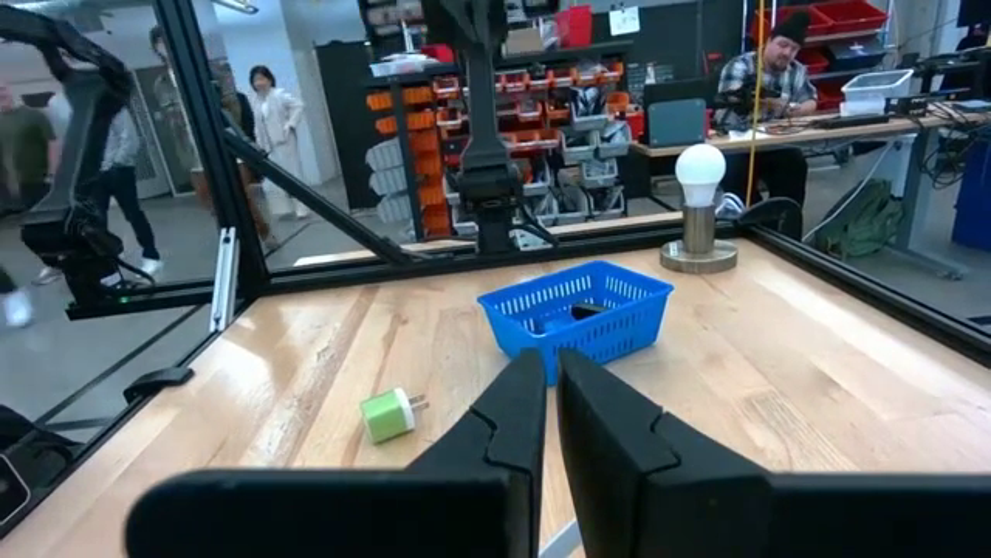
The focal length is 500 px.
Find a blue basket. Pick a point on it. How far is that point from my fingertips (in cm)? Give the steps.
Where the fingertips would meet: pixel (546, 366), depth ≈ 10.9 cm
Blue basket: pixel (528, 309), depth ≈ 51.2 cm
Ahead = object depth - fingertip depth = 51.2 - 10.9 = 40.3 cm
Right of the fingertips ≈ 2.1 cm
Down from the fingertips ≈ 1.0 cm
Straight-line distance = √(ahead² + right² + down²) = √(40.3² + 2.1² + 1.0²) = 40.4 cm
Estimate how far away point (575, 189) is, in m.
2.266
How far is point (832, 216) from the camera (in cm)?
250.6
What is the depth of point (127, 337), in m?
2.683
